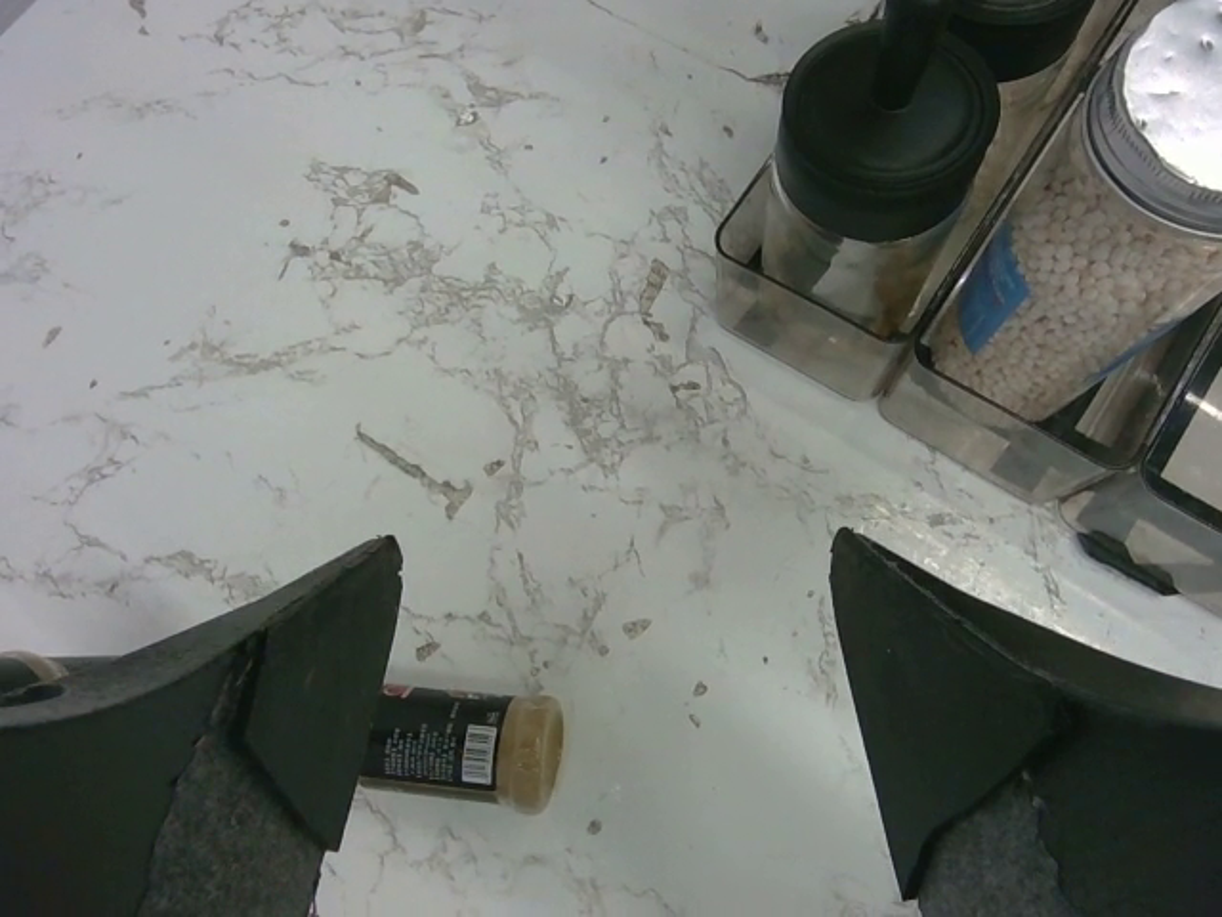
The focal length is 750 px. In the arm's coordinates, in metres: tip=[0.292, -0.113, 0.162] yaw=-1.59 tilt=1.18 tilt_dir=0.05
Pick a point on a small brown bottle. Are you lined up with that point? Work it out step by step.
Small brown bottle: at (443, 744)
Spot straight below the gripper: (678, 621)
Offset right in the image ≈ -0.078 m
Offset up in the image ≈ -0.044 m
Image right, in the arm's axes = (cos(yaw), sin(yaw)) = (cos(-1.59), sin(-1.59)) = (-0.019, -1.000)
Image up, in the arm's axes = (-sin(yaw), cos(yaw)) = (1.000, -0.019)
Move = offset right * image right + offset up * image up = -0.078 * (-0.019, -1.000) + (-0.044) * (1.000, -0.019) = (-0.043, 0.079) m
Target = tip + move = (0.292, -0.113) + (-0.043, 0.079) = (0.249, -0.034) m
Distance to move = sqrt((-0.043)^2 + 0.079^2) = 0.090 m
Lined up (within 0.02 m)? 0.090 >= 0.02, so no
